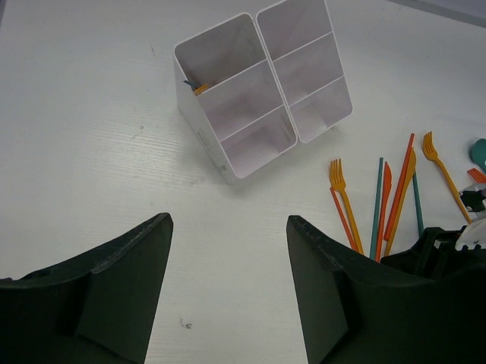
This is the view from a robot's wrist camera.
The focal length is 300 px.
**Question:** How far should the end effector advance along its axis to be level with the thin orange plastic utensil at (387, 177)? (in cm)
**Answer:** About 22.9 centimetres.

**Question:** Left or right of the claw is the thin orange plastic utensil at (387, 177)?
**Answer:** Right.

